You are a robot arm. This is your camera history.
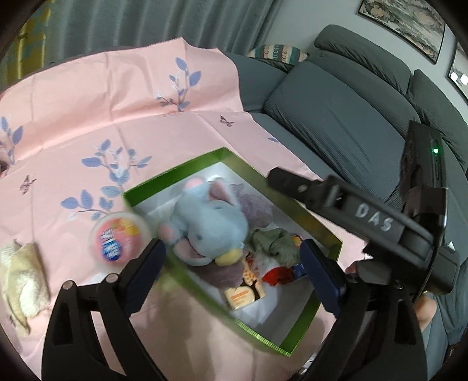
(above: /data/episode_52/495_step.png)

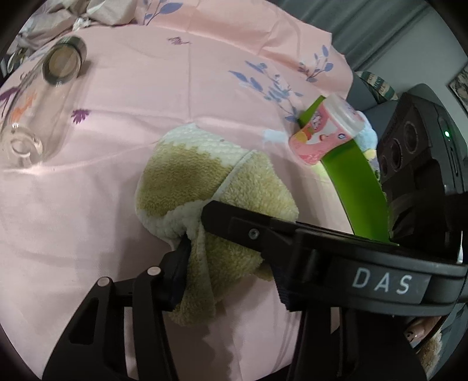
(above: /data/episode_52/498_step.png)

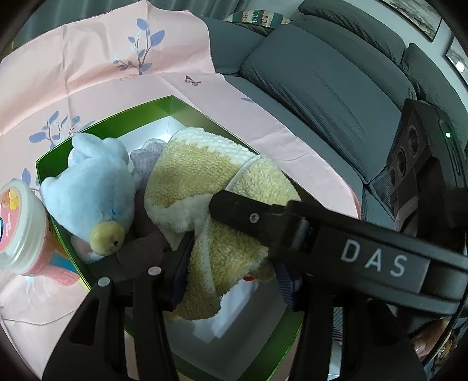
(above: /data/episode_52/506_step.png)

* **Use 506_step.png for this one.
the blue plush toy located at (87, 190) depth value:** 78 millimetres
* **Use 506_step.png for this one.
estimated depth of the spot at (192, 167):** 118 millimetres
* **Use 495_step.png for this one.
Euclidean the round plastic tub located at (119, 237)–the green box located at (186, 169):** 163 millimetres
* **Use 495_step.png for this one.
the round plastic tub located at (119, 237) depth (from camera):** 127 millimetres
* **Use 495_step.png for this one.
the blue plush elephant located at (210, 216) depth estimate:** 168 millimetres
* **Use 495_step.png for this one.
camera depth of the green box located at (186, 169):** 271 millimetres
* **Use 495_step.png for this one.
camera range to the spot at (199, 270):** 197 millimetres
